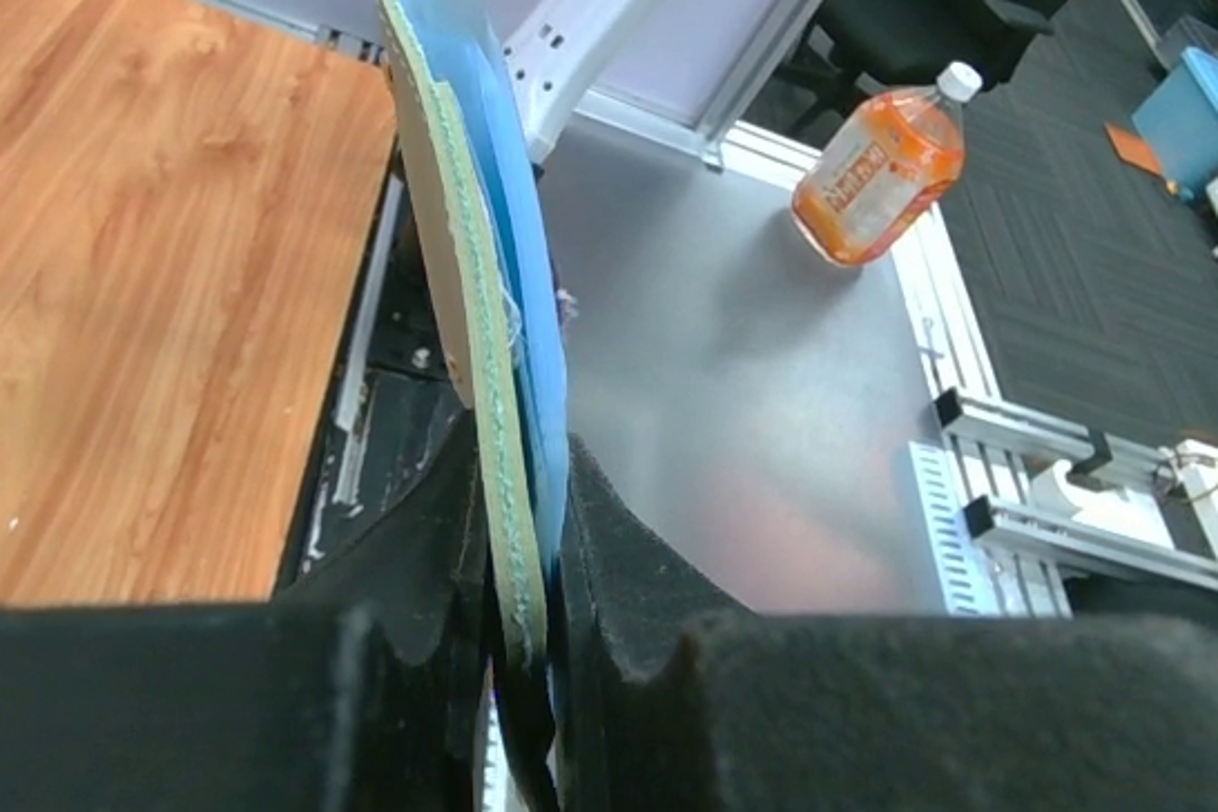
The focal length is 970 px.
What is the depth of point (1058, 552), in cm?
77.3
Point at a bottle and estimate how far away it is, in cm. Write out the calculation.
Location: (888, 168)
Edges: (809, 240), (976, 73)
Size in pixels = √((976 - 809)² + (240 - 73)²) = 236 px
Real size ≈ 20.3 cm
Distance = focal length × real size / size in pixels = 970 × 20.3 / 236 = 83.4 cm
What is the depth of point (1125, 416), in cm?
256.7
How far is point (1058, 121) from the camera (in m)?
3.638
